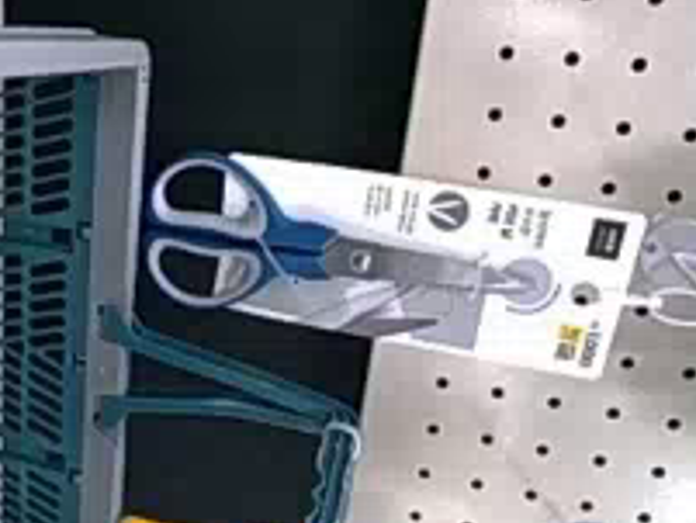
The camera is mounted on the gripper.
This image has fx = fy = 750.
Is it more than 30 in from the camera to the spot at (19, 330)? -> No
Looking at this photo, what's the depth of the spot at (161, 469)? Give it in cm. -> 52.0 cm
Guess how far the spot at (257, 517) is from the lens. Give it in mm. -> 522 mm
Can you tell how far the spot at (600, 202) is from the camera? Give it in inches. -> 15.5 in
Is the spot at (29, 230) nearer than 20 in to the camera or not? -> Yes
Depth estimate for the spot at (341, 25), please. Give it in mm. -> 435 mm
